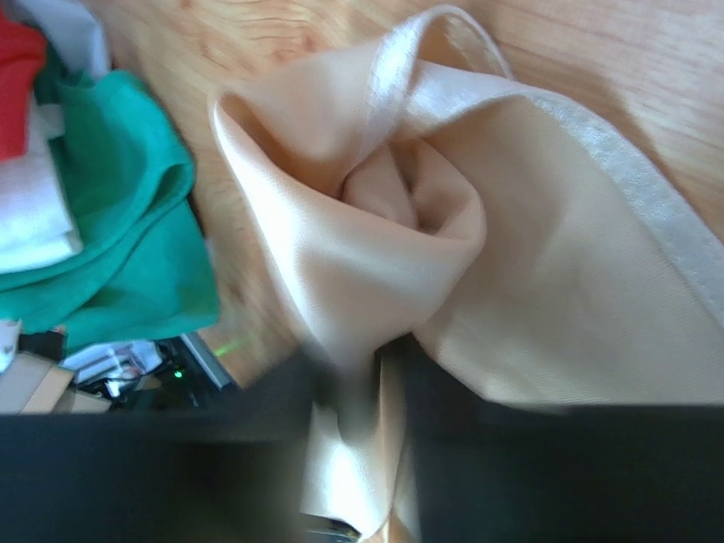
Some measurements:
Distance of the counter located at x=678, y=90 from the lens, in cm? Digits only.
7.9
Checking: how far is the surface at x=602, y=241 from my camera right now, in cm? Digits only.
9.8
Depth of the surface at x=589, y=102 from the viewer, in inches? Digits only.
3.6
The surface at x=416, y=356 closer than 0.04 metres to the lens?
no
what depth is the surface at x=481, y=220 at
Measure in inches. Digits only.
4.3
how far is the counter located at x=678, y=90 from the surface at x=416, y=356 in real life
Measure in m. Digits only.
0.068
